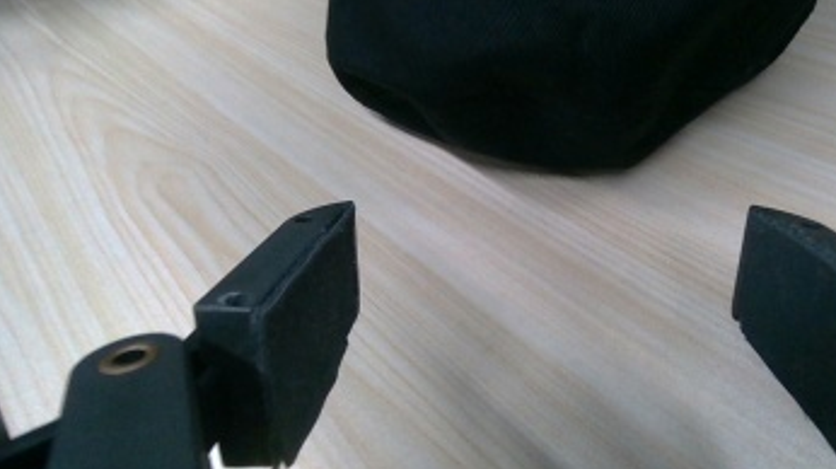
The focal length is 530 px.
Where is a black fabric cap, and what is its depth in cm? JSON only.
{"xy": [588, 22], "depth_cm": 13.0}
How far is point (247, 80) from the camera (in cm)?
23.8
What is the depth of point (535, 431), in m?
0.123
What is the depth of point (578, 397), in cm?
12.6
